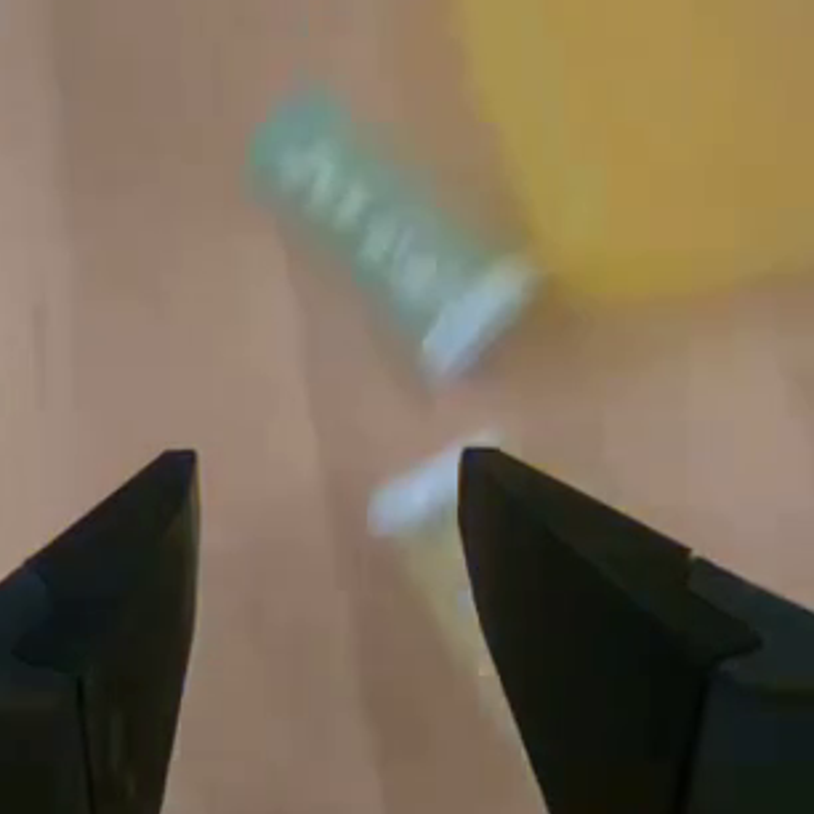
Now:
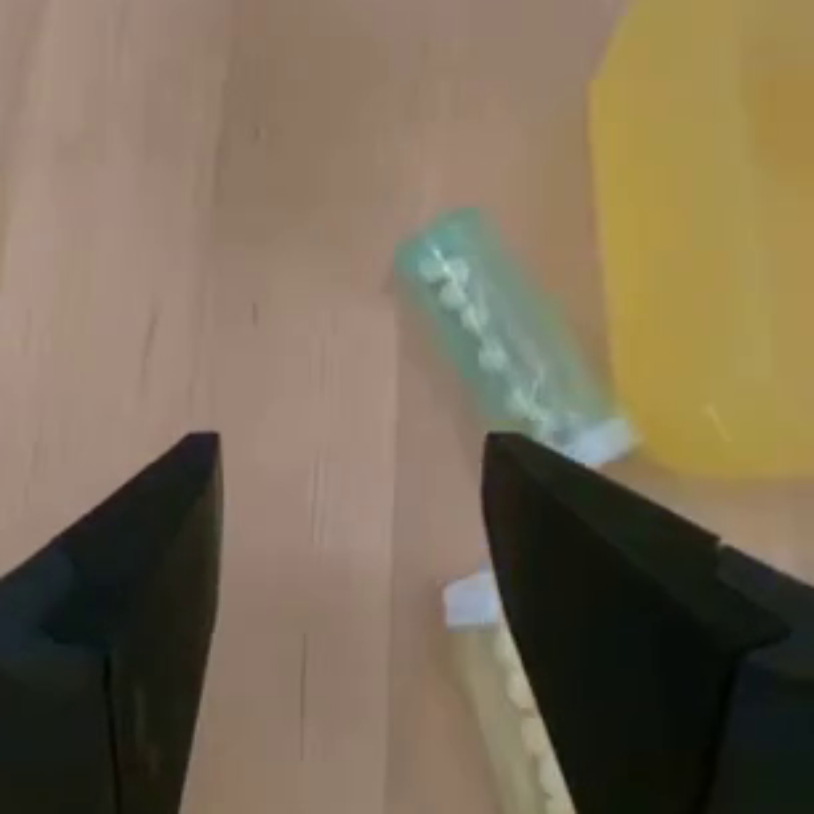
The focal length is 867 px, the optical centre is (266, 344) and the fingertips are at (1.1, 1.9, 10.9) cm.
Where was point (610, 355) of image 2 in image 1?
[522, 201]
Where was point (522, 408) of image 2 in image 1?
[414, 287]
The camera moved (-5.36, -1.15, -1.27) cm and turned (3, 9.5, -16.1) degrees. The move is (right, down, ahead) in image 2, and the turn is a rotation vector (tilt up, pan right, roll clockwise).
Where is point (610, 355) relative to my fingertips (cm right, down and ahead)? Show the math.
In image 1: (522, 201)
Lens distortion: small
Without the rotation = (522, 201) rotated by (-3, -9.5, 16.1) degrees = (394, 305)
Shift in x = 394 − 610 = -216 px
Pixels from centre = 394 − 266 = 128 px
Depth = (focal length × move right − pixels from centre × move ahead) ÷ shift = (867 × (-5.36) − 128 × (-1.27)) ÷ (-216) = (-4647.12 − (-162.56)) ÷ (-216) = -4484.56 ÷ (-216) = 20.8 cm
Right of the camera = (x − centre x) × depth ÷ focal length = (610 − 266) × 20.8 ÷ 867 = 8.3 cm
Down from the camera = (y − centre y) × depth ÷ focal length = (355 − 344) × 20.8 ÷ 867 = 0.3 cm
From the fingertips = (right, down, depth) − fingertips = (8.3, 0.3, 20.8) − (1.1, 1.9, 10.9) = (7.2, -1.6, 9.9) cm
Between the fingers? no
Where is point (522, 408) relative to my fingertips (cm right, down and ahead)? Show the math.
In image 1: (414, 287)
Lens distortion: small
Without the rotation = (414, 287) rotated by (-3, -9.5, 16.1) degrees = (274, 355)
Shift in x = 274 − 522 = -248 px
Pixels from centre = 274 − 266 = 8 px
Depth = (focal length × move right − pixels from centre × move ahead) ÷ shift = (867 × (-5.36) − 8 × (-1.27)) ÷ (-248) = (-4647.12 − (-10.16)) ÷ (-248) = -4636.96 ÷ (-248) = 18.7 cm
Right of the camera = (x − centre x) × depth ÷ focal length = (522 − 266) × 18.7 ÷ 867 = 5.5 cm
Down from the camera = (y − centre y) × depth ÷ focal length = (408 − 344) × 18.7 ÷ 867 = 1.4 cm
From the fingertips = (right, down, depth) − fingertips = (5.5, 1.4, 18.7) − (1.1, 1.9, 10.9) = (4.4, -0.5, 7.8) cm
Between the fingers? no
